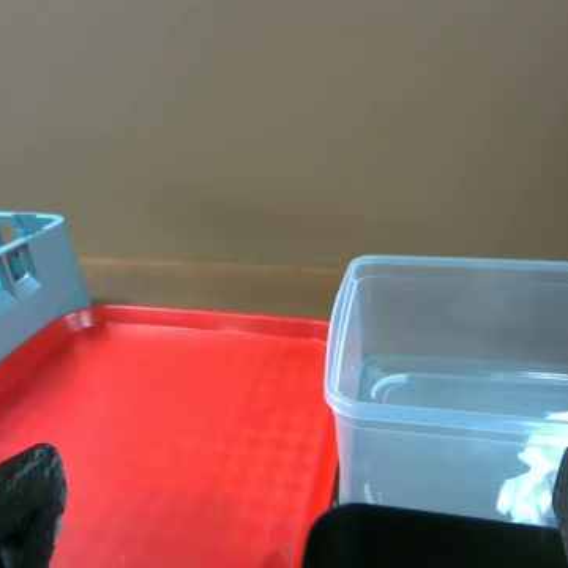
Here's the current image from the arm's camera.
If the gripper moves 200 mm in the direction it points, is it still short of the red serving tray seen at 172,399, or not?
Yes.

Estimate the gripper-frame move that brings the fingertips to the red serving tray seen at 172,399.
Measured from the fingertips in gripper coordinates, the red serving tray seen at 172,399 lies 0.110 m to the left, 0.182 m down and 0.257 m forward.

